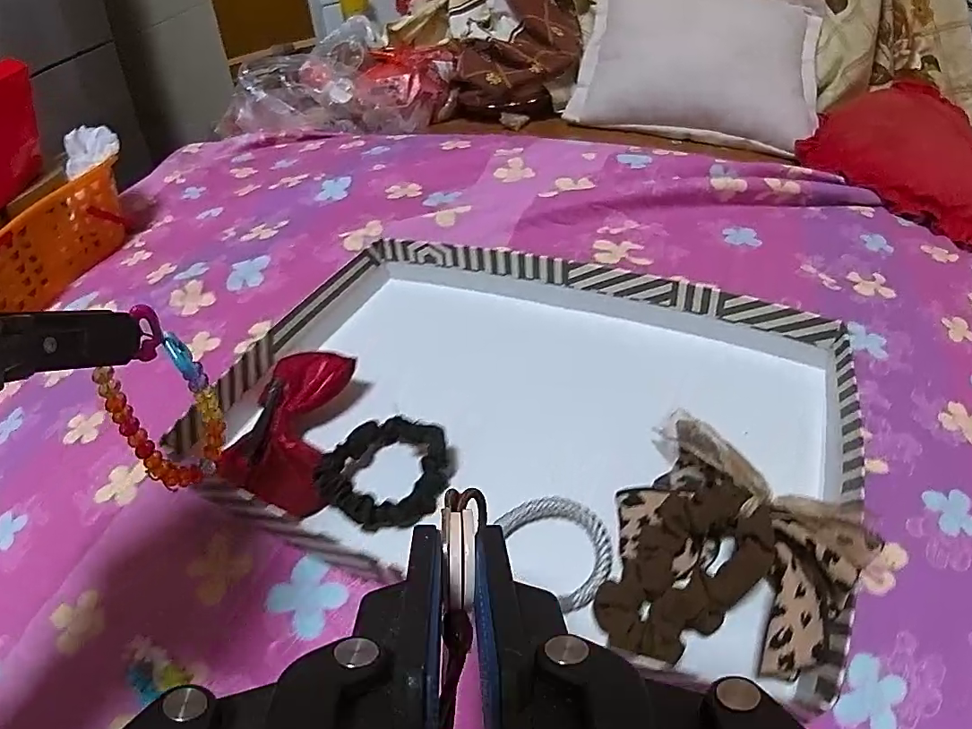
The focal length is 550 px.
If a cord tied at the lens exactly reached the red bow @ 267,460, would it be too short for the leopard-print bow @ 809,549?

no

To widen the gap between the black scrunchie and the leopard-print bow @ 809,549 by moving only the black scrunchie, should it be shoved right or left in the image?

left

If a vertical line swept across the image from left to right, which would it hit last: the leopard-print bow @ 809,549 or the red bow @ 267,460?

the leopard-print bow

